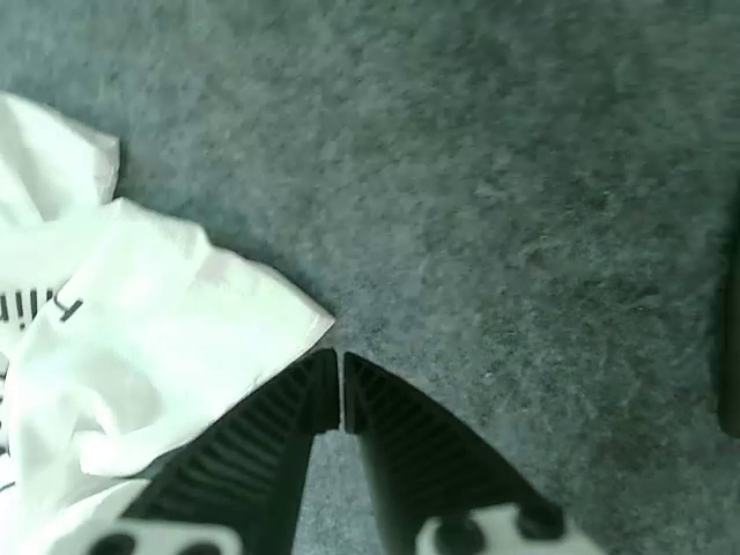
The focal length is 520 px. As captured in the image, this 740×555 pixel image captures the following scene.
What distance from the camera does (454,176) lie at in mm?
197

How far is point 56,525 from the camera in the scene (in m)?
0.208

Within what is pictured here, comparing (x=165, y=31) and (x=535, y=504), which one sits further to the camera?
(x=165, y=31)

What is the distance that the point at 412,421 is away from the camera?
107 millimetres

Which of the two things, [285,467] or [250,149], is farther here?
[250,149]

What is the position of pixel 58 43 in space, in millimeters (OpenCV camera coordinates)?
(-105, -80, 184)

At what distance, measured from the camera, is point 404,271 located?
209 mm

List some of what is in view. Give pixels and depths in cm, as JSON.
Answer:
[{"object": "crumpled white shirt", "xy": [128, 335], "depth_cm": 20.4}]

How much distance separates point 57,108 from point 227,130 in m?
0.062

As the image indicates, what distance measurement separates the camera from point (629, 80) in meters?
0.185

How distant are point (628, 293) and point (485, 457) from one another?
0.150m

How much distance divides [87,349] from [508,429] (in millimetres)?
176

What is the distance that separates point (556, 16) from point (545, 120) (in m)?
0.034

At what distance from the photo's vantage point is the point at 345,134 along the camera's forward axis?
0.633 feet

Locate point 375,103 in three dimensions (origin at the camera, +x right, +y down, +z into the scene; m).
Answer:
(0.006, -0.061, 0.189)

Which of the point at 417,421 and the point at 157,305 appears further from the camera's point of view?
the point at 157,305

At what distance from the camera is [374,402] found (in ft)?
0.375

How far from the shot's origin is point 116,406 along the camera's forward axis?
7.89 inches
